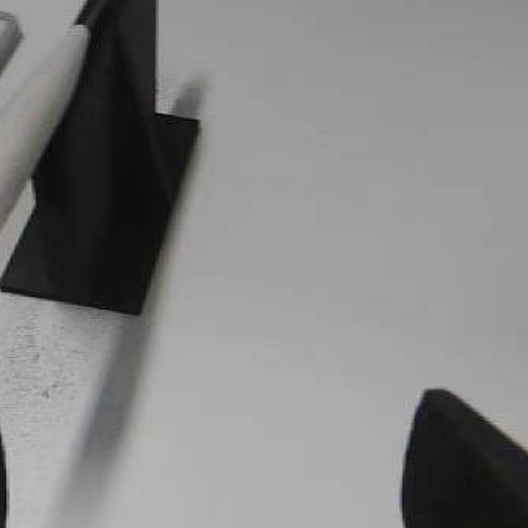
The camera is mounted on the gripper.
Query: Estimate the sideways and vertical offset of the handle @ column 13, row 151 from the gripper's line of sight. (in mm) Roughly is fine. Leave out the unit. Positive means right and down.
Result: [-66, -7]
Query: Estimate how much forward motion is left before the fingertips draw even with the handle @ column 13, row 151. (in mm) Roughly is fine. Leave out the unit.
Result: 171
